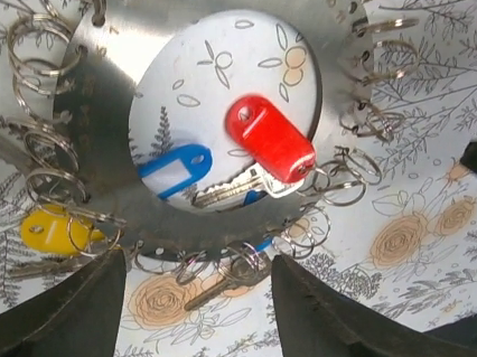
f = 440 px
sideways move to the red key = right 0.024 metres
the red key depth = 0.185 metres
